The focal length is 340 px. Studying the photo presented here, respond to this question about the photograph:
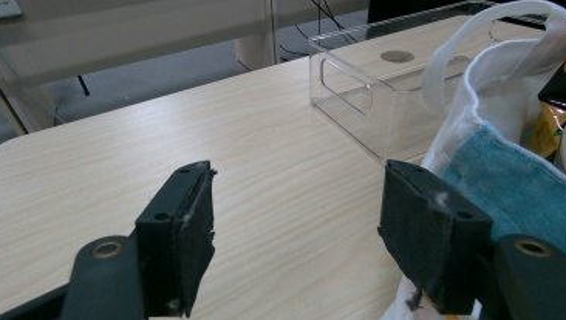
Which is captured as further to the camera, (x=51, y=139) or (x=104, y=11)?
(x=104, y=11)

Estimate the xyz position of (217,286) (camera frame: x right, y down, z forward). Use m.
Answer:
(-0.045, 0.087, 0.228)

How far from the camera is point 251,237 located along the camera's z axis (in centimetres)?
26.0

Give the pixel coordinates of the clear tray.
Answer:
[378, 91]

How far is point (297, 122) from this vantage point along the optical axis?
0.39m

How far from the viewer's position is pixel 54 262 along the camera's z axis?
0.817ft

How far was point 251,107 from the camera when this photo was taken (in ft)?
1.38

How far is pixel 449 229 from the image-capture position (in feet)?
0.24

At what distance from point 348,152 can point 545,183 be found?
0.739ft

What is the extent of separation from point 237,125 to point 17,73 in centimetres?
132.0

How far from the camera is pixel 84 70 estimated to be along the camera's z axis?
4.426 feet

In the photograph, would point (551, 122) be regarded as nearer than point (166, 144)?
Yes

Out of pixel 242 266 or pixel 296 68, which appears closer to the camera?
pixel 242 266

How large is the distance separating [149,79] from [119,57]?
639mm

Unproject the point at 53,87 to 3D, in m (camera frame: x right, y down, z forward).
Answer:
(-1.406, -0.445, 2.000)

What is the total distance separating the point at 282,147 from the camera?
1.149 ft

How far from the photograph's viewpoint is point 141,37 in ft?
4.54

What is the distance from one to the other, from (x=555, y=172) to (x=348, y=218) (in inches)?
6.61
